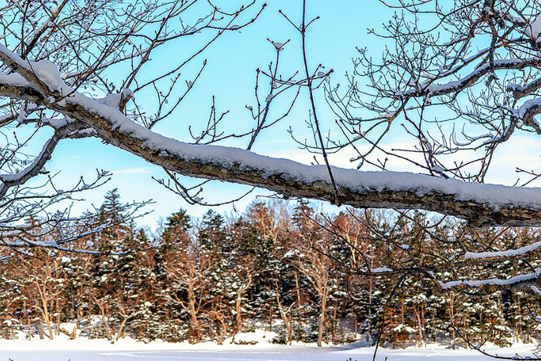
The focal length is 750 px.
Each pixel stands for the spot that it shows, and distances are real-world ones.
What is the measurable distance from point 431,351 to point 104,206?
110ft

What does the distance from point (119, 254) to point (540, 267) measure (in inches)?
125

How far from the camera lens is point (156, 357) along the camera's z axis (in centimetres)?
3310

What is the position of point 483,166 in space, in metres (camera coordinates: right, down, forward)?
(1.06, -0.07, 4.14)

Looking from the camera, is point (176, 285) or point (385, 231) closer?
point (385, 231)

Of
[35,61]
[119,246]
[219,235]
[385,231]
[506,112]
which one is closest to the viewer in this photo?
[35,61]

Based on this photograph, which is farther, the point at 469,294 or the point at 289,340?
the point at 289,340

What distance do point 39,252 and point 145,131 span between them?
350 centimetres

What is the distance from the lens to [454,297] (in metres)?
35.3

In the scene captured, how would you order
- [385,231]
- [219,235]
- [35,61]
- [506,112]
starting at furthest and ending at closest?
[219,235] > [506,112] > [385,231] > [35,61]

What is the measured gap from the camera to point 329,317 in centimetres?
4413

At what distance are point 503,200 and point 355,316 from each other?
37974 millimetres

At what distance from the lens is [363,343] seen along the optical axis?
4191 centimetres

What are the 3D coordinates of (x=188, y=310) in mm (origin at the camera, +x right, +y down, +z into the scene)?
(-4934, 7671, 44118)

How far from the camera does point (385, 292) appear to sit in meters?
5.21

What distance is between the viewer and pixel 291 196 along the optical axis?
289 centimetres

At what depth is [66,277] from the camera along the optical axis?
3957 centimetres

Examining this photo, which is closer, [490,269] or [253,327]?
[490,269]

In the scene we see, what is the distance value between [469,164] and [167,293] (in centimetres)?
3975

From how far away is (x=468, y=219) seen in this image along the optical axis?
9.78ft

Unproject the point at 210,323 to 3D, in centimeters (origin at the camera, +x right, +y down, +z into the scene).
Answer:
(-372, 855, 4490)

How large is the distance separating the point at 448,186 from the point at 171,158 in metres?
1.03

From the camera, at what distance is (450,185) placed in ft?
9.70
